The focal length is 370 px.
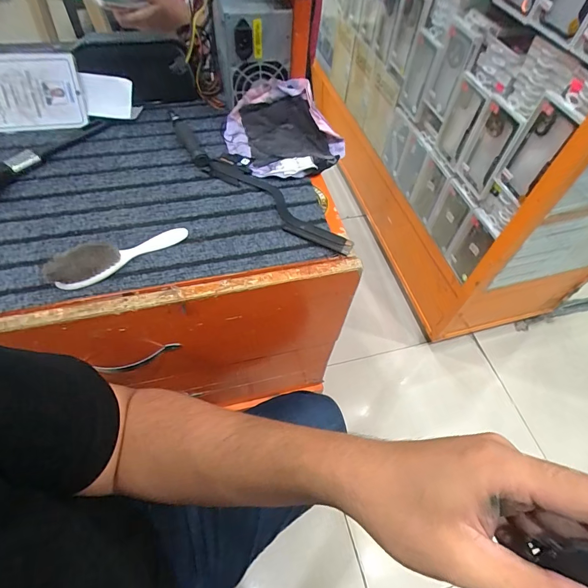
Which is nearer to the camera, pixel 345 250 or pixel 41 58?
pixel 345 250

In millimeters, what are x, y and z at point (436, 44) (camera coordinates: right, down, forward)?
(350, -613, 913)

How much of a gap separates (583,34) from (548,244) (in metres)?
0.425

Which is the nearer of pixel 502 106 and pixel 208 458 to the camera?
pixel 208 458

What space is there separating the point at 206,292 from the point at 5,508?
24.1 centimetres

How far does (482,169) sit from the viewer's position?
2.754 feet

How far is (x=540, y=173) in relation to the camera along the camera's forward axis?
694 mm

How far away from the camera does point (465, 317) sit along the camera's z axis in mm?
1085

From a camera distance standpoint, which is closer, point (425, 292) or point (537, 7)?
point (537, 7)

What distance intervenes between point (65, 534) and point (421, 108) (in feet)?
3.656

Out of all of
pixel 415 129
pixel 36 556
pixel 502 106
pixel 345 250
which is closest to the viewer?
pixel 36 556

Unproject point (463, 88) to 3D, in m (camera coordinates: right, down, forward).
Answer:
(0.380, -0.460, 0.833)

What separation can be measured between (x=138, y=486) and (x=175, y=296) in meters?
0.184

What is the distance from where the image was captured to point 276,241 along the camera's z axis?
452 mm

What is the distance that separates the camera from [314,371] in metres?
0.701

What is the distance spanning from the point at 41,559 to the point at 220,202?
382mm

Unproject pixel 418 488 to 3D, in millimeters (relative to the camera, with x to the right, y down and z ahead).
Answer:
(61, 96, 183)

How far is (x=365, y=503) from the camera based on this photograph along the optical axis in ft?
0.649

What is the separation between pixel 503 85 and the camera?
2.481 ft

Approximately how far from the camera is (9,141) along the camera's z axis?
0.520 m

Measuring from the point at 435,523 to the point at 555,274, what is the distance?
1.089 meters

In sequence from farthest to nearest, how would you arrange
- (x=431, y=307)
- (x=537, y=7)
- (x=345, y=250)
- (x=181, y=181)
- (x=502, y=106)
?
(x=431, y=307)
(x=502, y=106)
(x=537, y=7)
(x=181, y=181)
(x=345, y=250)

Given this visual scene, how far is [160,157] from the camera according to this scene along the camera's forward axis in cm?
52.3
